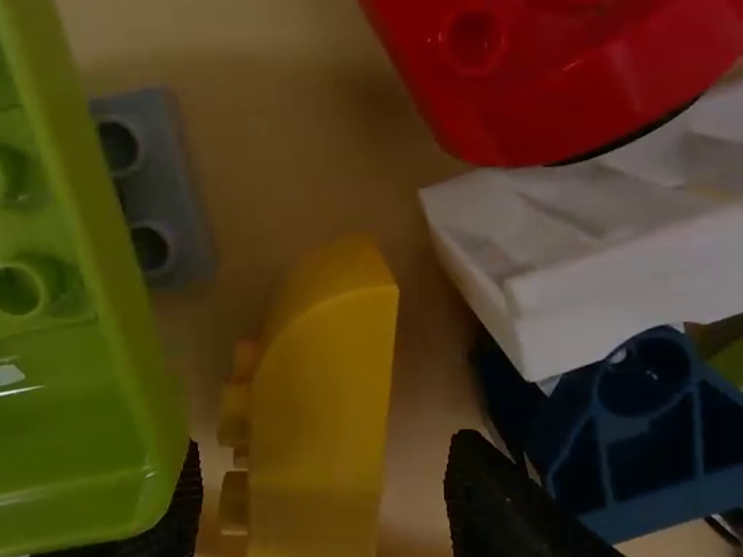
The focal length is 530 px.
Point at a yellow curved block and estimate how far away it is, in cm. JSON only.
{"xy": [327, 417], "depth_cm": 7.9}
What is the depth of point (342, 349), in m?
0.076
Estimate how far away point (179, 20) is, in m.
0.088
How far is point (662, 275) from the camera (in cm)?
6.5
